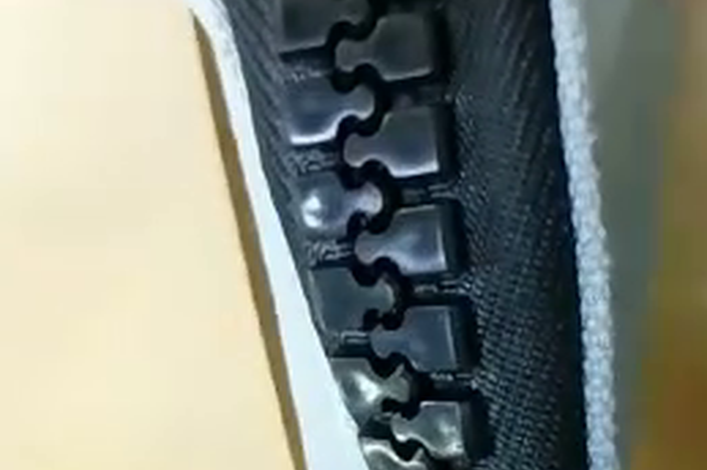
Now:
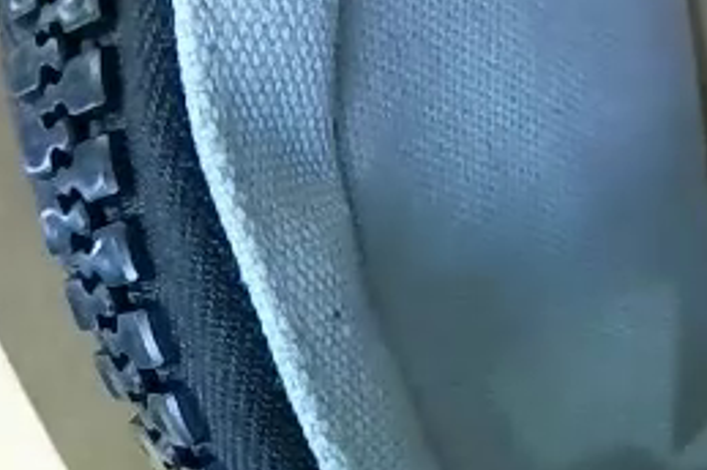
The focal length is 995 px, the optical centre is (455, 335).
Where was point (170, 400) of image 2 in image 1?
moved
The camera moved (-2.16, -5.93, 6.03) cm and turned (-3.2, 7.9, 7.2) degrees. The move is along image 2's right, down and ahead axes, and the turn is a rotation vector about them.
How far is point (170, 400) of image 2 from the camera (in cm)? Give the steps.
In image 1: it moved, so can't triangulate
Estimated depth ≈ 9.1 cm
